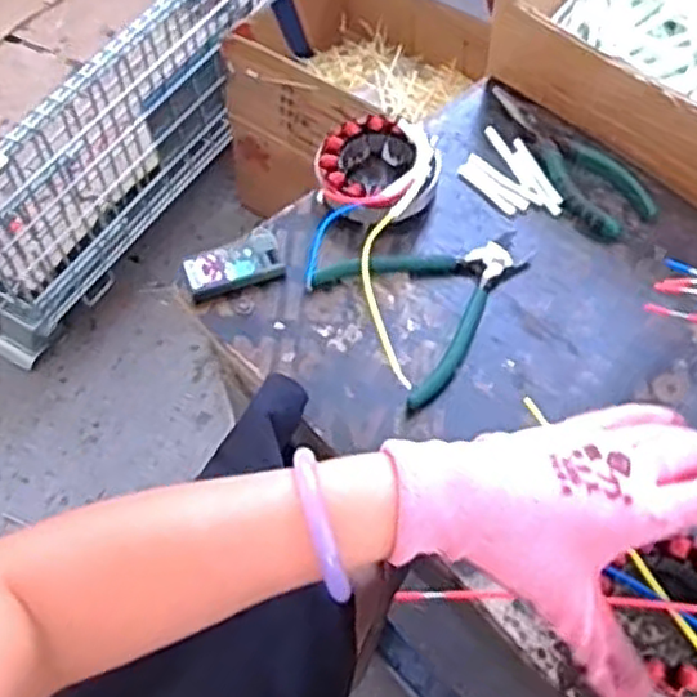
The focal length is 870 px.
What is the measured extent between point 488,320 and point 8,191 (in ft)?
2.16

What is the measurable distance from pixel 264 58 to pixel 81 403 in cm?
53.9

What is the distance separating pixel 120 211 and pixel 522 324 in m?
0.75

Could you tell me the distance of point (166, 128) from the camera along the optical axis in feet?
3.86

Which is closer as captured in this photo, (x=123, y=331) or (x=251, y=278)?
(x=251, y=278)

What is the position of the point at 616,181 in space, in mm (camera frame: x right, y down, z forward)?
(197, -123, 645)

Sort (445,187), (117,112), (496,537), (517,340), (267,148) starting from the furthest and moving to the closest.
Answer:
(267,148) > (117,112) > (445,187) > (517,340) > (496,537)

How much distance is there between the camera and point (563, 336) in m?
0.58

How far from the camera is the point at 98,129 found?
107.9 cm

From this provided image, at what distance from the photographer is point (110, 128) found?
1093 mm

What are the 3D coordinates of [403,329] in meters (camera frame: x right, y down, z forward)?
(0.037, -0.013, 0.580)

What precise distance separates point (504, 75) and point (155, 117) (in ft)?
2.00

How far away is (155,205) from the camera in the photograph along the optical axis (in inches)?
47.94

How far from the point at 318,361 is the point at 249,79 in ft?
2.33

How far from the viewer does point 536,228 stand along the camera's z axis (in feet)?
2.05

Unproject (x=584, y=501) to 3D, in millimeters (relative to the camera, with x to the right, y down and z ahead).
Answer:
(102, 66, 383)

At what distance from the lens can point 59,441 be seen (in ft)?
3.92

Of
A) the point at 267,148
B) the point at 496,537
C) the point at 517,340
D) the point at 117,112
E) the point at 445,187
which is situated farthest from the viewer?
the point at 267,148

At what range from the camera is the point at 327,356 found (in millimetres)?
572

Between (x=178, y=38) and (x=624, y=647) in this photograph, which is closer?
(x=624, y=647)

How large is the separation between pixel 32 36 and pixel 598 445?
1.34 m

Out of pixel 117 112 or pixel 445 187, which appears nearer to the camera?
pixel 445 187

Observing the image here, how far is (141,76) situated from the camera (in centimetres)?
109.7
